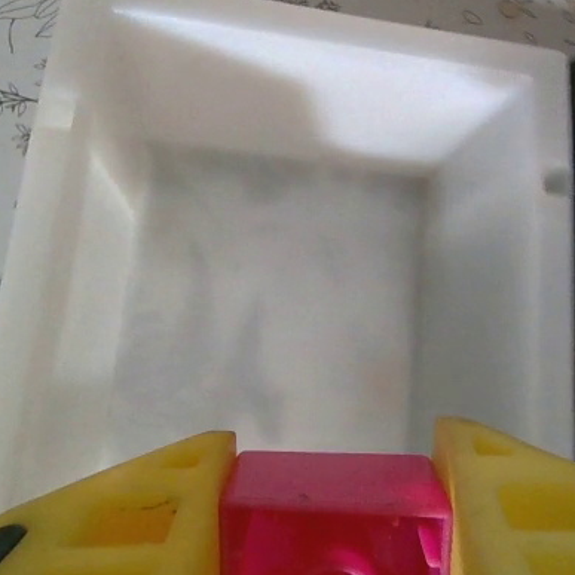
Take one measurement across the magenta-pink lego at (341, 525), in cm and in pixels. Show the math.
Real size: about 2.6 cm
Opposite edges: (220, 525), (450, 525)
Size in pixels = 450 - 220 = 230 px
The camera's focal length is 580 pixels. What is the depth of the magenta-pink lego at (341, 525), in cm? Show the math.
Depth = focal length * real size / size in pixels = 580 * 2.6 / 230 = 6.6 cm
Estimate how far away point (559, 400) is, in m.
0.12
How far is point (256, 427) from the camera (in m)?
0.19
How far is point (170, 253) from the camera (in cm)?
19.2
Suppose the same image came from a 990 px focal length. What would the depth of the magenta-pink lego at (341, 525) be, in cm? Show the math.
Depth = focal length * real size / size in pixels = 990 * 2.6 / 230 = 11.2 cm
